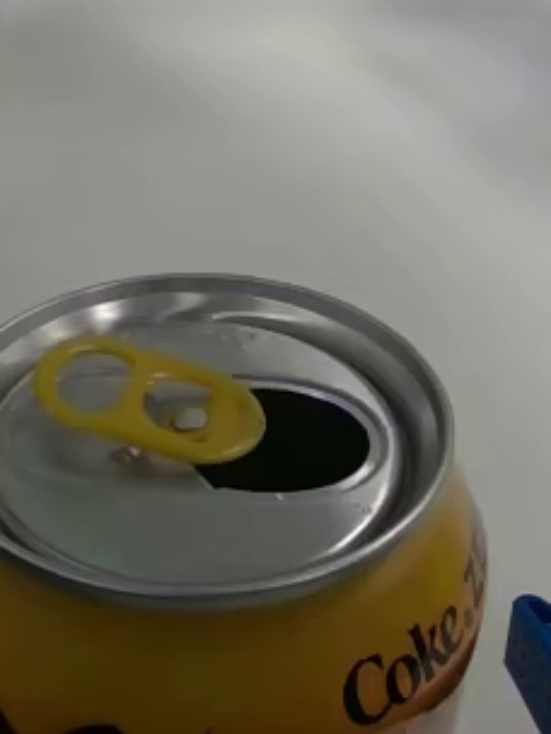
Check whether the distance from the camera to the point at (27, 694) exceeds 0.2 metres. No.
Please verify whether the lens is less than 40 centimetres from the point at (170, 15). No.
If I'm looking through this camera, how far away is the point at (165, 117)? Approximately 53.0 centimetres.
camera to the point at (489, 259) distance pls It's roughly 40.6 centimetres from the lens.
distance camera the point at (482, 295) About 38.0 centimetres.
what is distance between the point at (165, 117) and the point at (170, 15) Around 21.1 centimetres, point to point.
